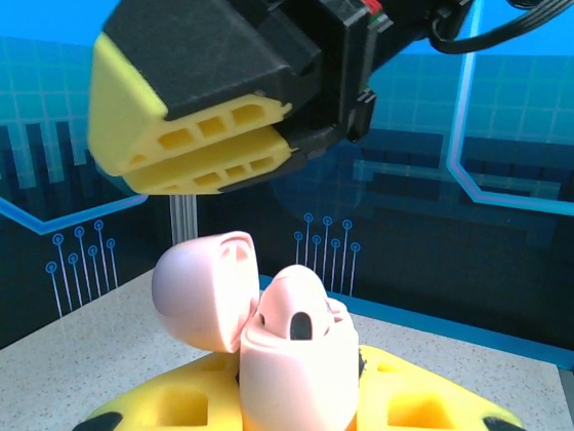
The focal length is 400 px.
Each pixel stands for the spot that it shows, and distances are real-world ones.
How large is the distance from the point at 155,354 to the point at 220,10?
0.525 meters

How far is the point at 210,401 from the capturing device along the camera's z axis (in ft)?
0.227

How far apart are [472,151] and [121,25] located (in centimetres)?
56.2

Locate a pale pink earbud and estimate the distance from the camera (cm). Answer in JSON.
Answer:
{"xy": [299, 308], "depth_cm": 6.7}

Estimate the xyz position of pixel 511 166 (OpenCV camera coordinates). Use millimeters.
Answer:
(320, -69, 559)

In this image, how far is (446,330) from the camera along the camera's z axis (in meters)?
0.627

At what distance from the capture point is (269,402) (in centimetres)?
6.4

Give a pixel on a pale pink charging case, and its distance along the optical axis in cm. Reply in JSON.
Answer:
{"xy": [295, 390], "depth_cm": 6.3}

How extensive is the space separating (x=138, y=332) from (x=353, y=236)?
0.378 meters

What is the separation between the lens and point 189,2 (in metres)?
0.114

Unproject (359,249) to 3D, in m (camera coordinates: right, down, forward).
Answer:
(0.127, 0.060, 0.697)

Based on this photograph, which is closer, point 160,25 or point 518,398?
point 160,25

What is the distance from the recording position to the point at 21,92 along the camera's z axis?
0.531 metres

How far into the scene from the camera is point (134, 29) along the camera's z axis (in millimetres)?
115

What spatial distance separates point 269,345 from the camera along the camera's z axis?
6.6 centimetres

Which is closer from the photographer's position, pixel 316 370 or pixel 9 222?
pixel 316 370

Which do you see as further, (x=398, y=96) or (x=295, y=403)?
(x=398, y=96)

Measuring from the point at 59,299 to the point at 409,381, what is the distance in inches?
26.48

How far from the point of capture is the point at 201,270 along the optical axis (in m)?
0.075
